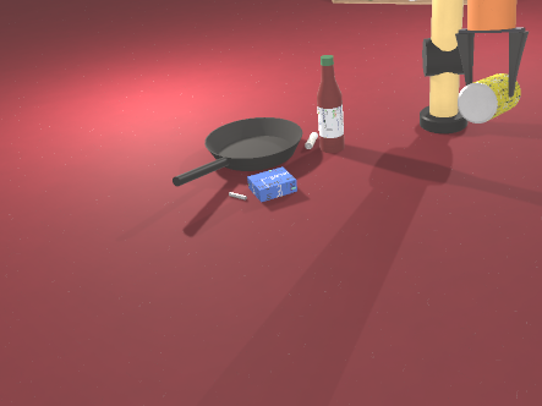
- nearer the camera, the pan seen at x=247, y=144 or the can seen at x=487, y=98: The can.
- direct distance the bottle seen at x=329, y=109–the box seen at x=272, y=184: 0.25 metres.
- distance from camera to the spot at pixel x=433, y=115: 1.53 metres.
- camera range to the bottle seen at x=329, y=109: 1.43 metres.
- nearer of the box seen at x=272, y=184 and the spot at pixel x=273, y=135: The box seen at x=272, y=184.
- nearest to cam (the spot at pixel x=251, y=124|the spot at pixel x=69, y=338): The spot at pixel x=69, y=338.
